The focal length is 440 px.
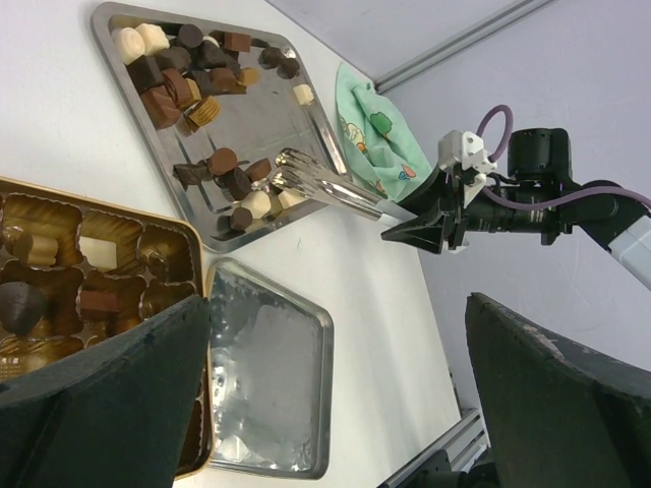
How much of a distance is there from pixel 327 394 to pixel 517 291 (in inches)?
19.70

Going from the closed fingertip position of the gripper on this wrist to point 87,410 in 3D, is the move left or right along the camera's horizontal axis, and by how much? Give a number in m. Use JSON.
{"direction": "left", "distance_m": 0.045}

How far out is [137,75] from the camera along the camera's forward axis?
410 millimetres

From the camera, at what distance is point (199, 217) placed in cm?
43.4

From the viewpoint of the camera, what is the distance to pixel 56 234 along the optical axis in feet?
0.941

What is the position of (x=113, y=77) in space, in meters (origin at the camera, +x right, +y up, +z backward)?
(-0.190, 0.149, -0.399)

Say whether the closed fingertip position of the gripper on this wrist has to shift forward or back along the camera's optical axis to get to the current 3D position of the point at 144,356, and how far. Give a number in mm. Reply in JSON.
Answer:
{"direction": "back", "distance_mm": 50}

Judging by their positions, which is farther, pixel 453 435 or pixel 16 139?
pixel 453 435

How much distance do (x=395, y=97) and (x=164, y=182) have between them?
0.721m

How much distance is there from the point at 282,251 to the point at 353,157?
26.1 centimetres

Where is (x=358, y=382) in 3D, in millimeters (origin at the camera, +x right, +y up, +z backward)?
(42, -178, -559)

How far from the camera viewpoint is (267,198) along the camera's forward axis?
49.7 centimetres

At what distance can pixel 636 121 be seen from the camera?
2.399ft

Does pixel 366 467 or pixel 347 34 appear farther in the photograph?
pixel 347 34

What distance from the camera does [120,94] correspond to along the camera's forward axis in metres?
0.403

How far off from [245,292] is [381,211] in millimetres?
205

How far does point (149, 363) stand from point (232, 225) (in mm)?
361

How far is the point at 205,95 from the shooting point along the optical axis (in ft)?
1.591

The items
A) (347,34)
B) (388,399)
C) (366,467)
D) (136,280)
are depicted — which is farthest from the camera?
(347,34)

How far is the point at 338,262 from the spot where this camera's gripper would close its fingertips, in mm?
460

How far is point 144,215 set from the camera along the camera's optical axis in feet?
1.038

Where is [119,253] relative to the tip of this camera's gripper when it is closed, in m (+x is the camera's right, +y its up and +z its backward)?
(-0.153, 0.012, -0.175)

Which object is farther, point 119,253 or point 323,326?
point 323,326

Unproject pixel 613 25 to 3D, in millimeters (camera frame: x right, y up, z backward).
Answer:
(513, 388, -758)

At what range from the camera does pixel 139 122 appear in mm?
400

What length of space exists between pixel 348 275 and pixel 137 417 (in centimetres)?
53.1

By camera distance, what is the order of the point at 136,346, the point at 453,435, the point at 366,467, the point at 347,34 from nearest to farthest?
the point at 136,346
the point at 366,467
the point at 453,435
the point at 347,34
